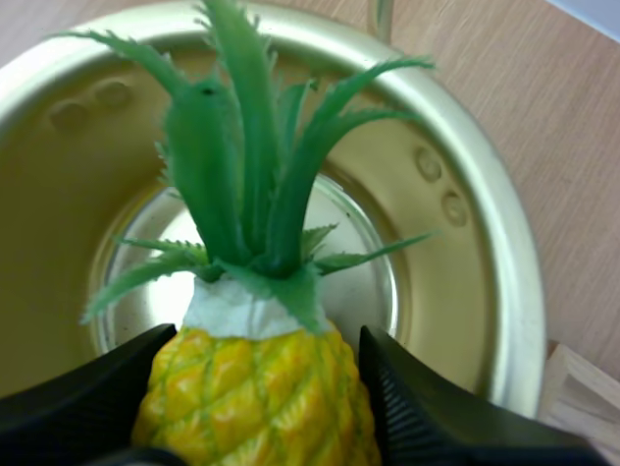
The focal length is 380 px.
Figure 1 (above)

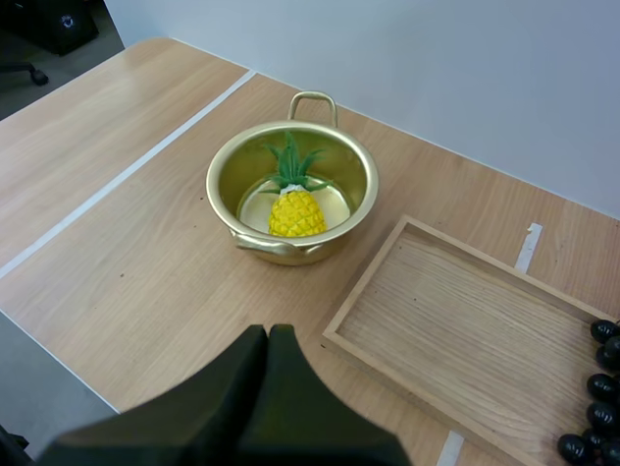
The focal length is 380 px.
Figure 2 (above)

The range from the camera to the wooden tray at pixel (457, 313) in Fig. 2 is 353 mm.
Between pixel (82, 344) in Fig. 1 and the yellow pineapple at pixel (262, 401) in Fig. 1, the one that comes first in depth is the yellow pineapple at pixel (262, 401) in Fig. 1.
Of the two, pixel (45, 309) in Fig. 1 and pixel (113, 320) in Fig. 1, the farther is pixel (113, 320) in Fig. 1.
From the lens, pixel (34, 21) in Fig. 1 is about 184 mm away.
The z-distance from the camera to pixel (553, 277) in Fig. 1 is 163 mm.
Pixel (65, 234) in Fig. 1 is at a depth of 134 mm.
